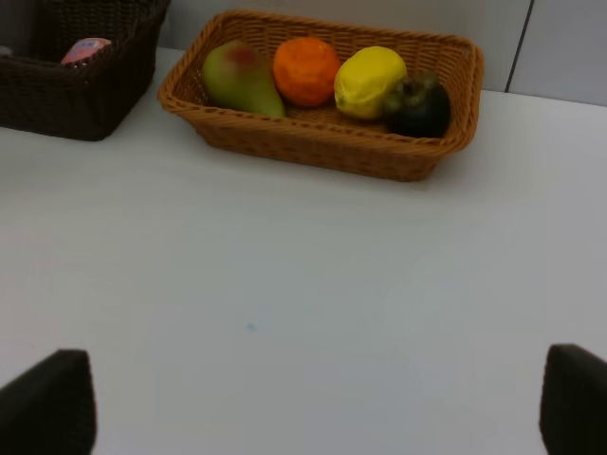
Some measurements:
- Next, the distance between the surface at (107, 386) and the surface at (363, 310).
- 196 millimeters.
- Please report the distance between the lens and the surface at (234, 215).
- 522 millimeters.
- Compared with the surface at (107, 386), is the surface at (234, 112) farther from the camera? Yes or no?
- Yes.
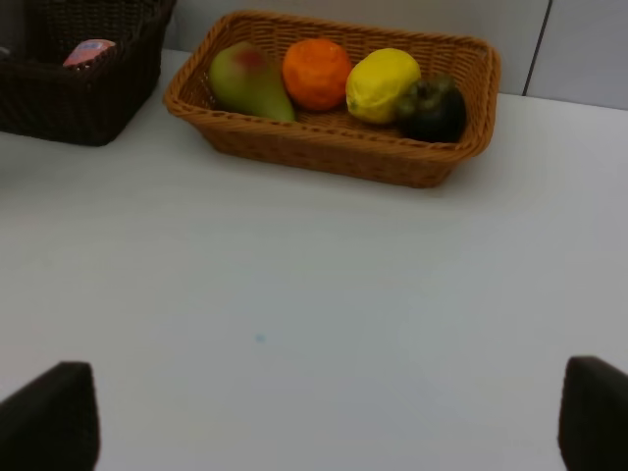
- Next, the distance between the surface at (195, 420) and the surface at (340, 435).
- 96 millimeters.
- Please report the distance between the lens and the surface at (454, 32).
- 634 millimeters.
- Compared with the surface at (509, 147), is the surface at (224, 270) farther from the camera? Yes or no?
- No.
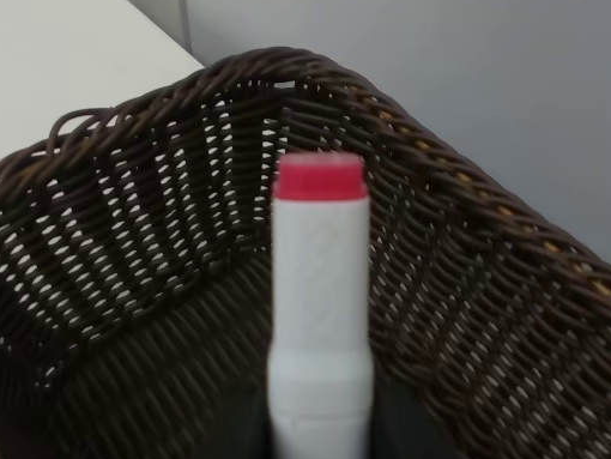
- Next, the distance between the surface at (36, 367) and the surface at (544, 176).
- 230 millimeters.
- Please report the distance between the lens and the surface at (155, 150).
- 267 millimeters.
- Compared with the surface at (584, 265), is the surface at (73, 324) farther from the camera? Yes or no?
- Yes.
